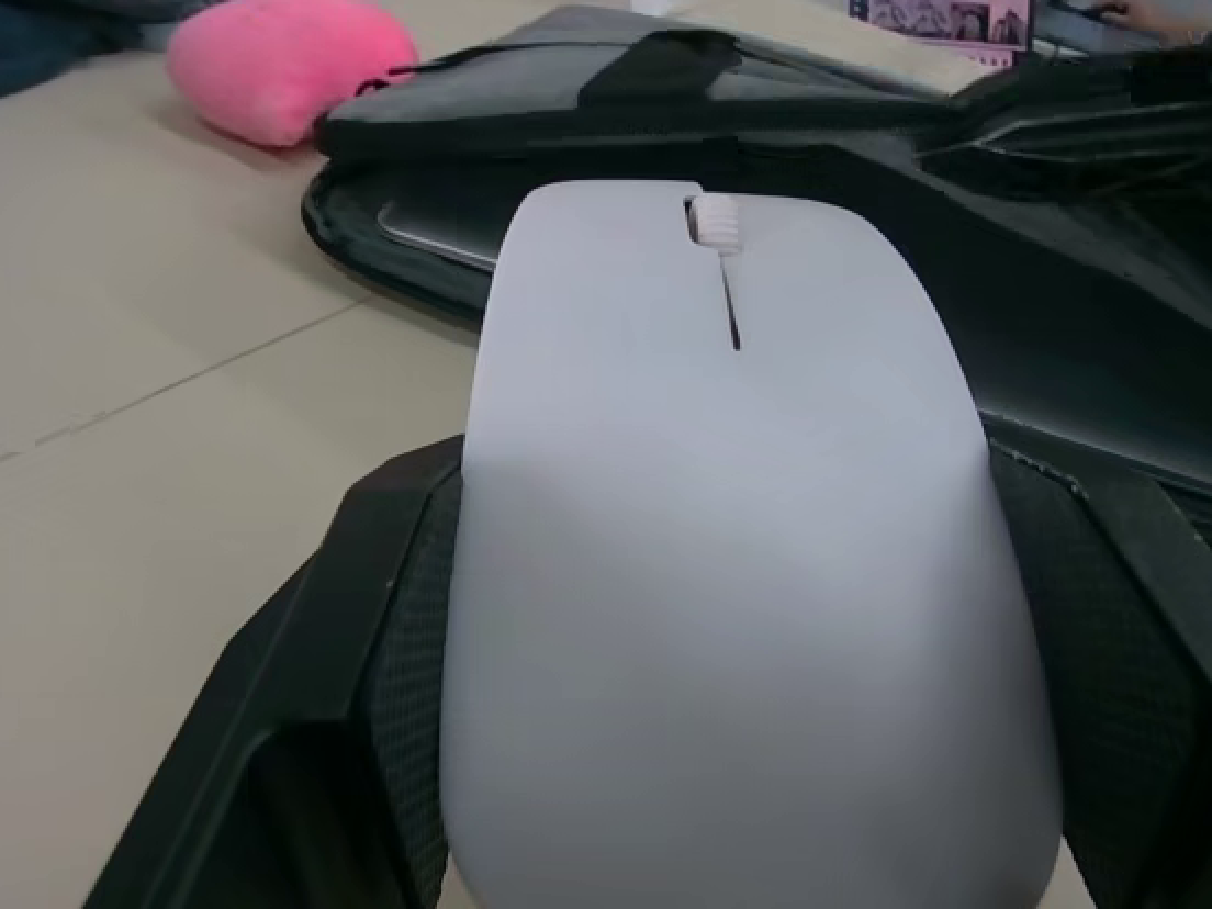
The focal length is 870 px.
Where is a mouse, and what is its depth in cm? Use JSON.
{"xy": [743, 677], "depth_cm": 7.2}
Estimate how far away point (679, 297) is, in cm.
10.4
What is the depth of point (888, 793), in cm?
7.1
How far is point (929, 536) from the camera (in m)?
0.081
